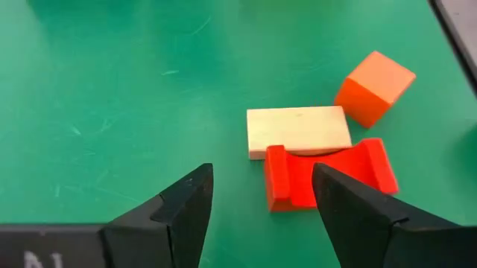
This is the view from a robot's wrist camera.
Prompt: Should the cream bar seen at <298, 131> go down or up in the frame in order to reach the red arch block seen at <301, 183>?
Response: down

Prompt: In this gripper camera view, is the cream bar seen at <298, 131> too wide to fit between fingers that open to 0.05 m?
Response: no

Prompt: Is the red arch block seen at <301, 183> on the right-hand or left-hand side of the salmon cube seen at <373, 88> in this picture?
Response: left

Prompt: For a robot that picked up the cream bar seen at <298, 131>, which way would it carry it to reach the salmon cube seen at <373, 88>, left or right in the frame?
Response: right

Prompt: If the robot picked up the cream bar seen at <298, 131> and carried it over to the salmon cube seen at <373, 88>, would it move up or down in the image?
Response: up

